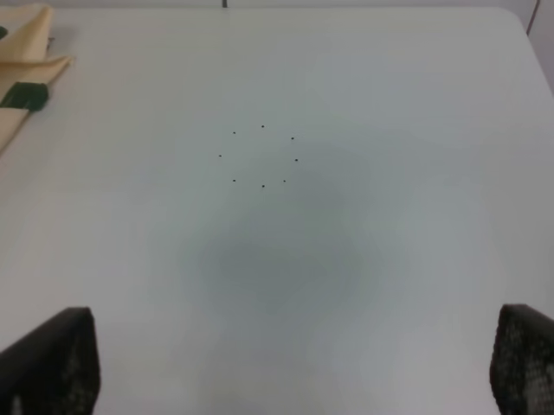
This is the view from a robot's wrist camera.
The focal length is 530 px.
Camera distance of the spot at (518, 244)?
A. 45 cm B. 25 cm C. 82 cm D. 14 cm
A.
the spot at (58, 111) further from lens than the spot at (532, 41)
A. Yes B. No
B.
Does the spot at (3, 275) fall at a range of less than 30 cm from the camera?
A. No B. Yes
A.
